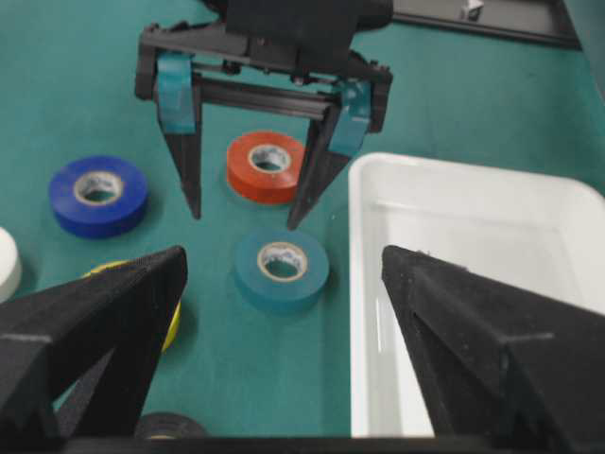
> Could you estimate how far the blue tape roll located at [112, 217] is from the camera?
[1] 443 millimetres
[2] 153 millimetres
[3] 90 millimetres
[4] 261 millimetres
[1] 443 millimetres
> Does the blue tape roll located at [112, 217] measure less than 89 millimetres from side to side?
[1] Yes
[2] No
[1] Yes
